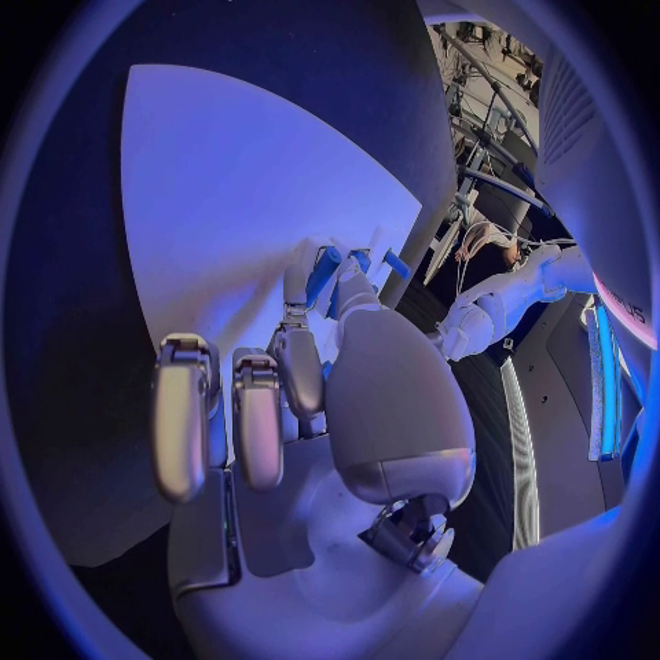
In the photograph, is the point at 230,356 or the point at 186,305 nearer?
the point at 186,305

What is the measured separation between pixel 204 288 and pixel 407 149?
0.739 ft

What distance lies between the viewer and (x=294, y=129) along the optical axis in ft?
0.247

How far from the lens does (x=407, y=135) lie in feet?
0.468

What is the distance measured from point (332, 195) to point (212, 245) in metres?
0.088

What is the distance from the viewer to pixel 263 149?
0.233 ft

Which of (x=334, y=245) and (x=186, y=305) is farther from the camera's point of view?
(x=334, y=245)

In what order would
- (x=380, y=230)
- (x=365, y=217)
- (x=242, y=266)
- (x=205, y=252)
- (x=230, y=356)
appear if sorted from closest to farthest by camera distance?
(x=205, y=252), (x=242, y=266), (x=230, y=356), (x=365, y=217), (x=380, y=230)

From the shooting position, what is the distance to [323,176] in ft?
0.353

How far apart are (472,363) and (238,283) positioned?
8.105 feet

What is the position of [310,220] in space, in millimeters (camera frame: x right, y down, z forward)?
(-10, -61, 122)

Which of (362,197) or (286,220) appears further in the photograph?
(362,197)

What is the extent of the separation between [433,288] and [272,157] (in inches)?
107.57

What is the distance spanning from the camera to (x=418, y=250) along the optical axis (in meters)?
0.480

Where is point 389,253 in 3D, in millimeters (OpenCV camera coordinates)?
(93, -87, 248)

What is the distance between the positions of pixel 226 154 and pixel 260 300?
8.2 cm

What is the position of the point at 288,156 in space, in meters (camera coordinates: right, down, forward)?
(-0.020, -0.075, 0.083)

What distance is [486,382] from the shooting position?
166.5 centimetres

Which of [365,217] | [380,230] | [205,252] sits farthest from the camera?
[380,230]

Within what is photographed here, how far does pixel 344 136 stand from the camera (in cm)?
9.8

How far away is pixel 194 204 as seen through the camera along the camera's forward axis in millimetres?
63

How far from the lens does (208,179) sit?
6.1 centimetres
